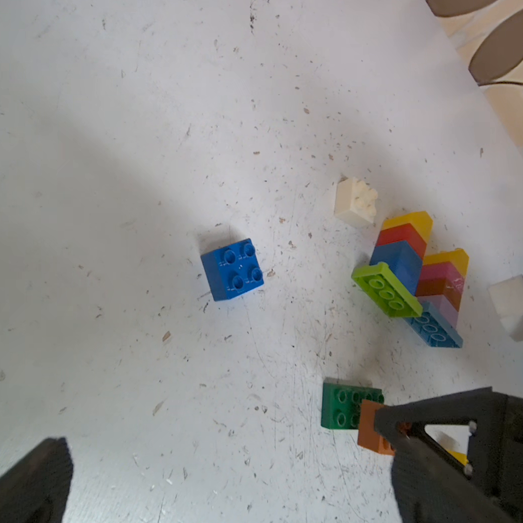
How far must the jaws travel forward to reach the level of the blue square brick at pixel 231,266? The blue square brick at pixel 231,266: 13.2 cm.
